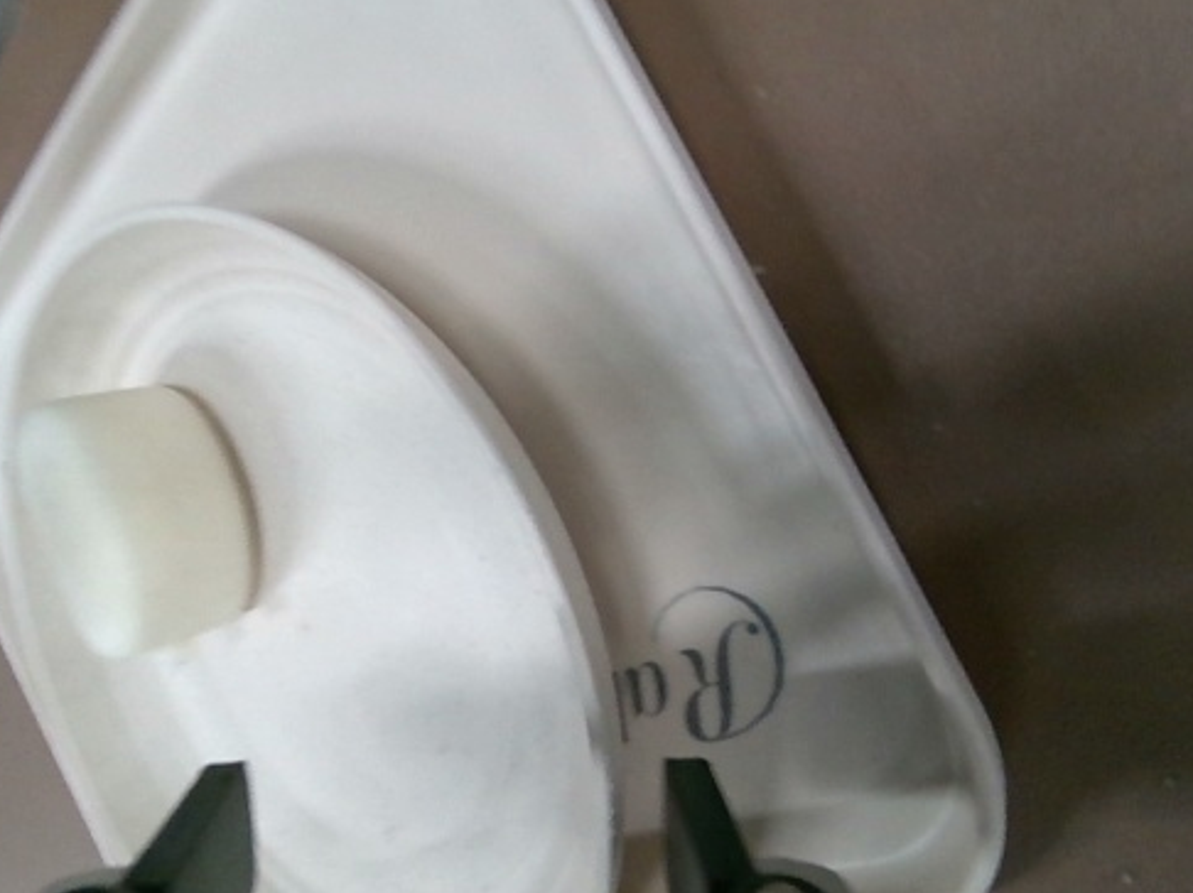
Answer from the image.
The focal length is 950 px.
Ignore everything else; how wide is the bun at (x=131, y=523)? [cm] Number only. 4.9
How far would I have to move to get from the bun at (x=131, y=523) to the tray at (x=465, y=177) in a straight line? [cm] Number only. 11.1
Please report the distance between the lens and the plate at (x=416, y=668). [cm] Number only. 21.7
Out of the tray at (x=465, y=177) and the bun at (x=131, y=523), which one is the farther away? bun
